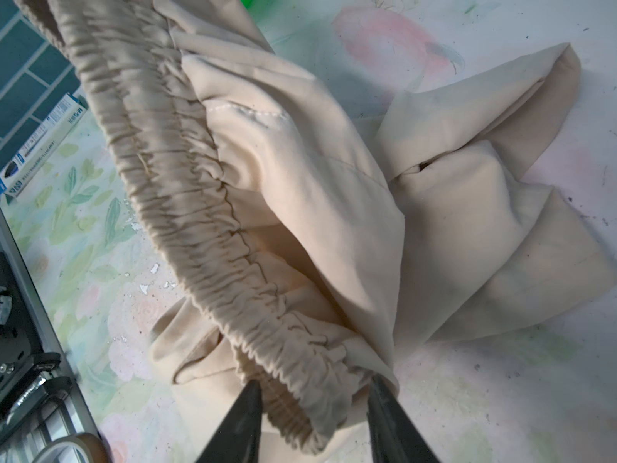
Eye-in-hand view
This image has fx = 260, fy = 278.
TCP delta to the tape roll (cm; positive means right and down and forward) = (-22.0, +19.4, +8.5)
